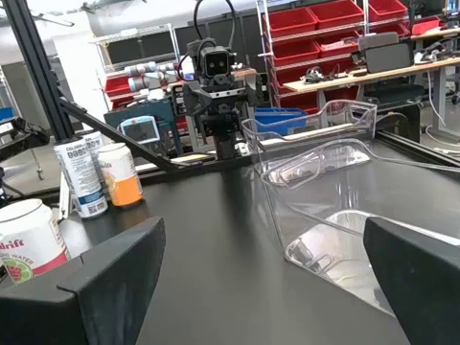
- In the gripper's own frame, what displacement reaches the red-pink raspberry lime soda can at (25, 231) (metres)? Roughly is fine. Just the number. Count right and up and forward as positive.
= -0.24, -0.12, 0.20
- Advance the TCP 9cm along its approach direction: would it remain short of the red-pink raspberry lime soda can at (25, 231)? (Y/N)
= Y
